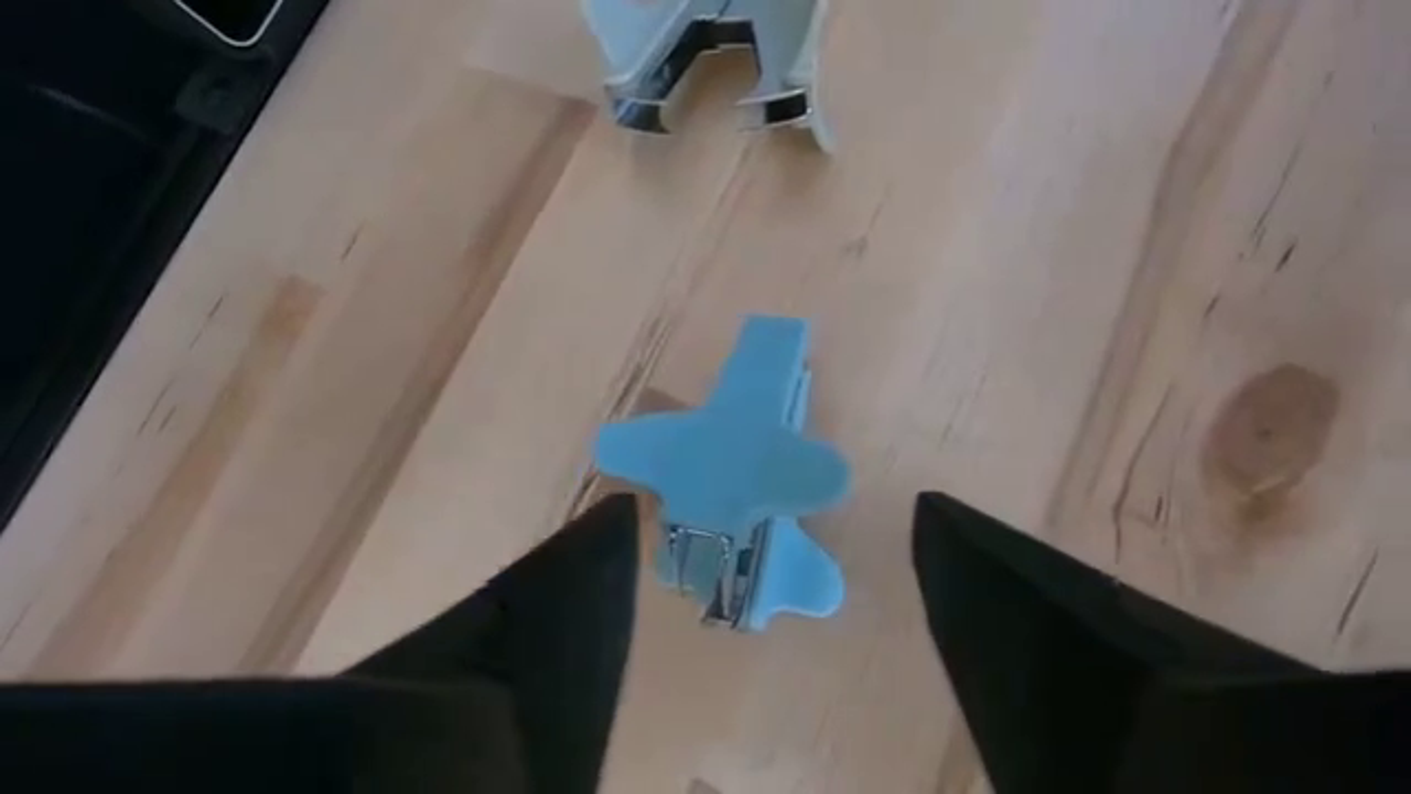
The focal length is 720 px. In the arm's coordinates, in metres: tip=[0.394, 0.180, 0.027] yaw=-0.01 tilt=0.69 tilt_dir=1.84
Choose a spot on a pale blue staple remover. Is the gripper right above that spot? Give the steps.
Pale blue staple remover: pixel (739, 473)
Going straight down, the gripper lands at: (789, 518)
Gap right in the image ≈ -0.007 m
Gap up in the image ≈ 0.006 m
Image right, in the arm's axes = (cos(yaw), sin(yaw)) = (cos(-0.01), sin(-0.01)) = (1.000, -0.010)
Image up, in the arm's axes = (-sin(yaw), cos(yaw)) = (0.010, 1.000)
Move = gap right · image right + gap up · image up = -0.007 · (1.000, -0.010) + 0.006 · (0.010, 1.000) = (-0.007, 0.006) m
New position = tip + move = (0.394, 0.180) + (-0.007, 0.006) = (0.387, 0.186) m
Distance to move = √((-0.007)² + 0.006²) = 0.009 m
Lined up (within 0.02 m)? 0.009 < 0.02, so yes
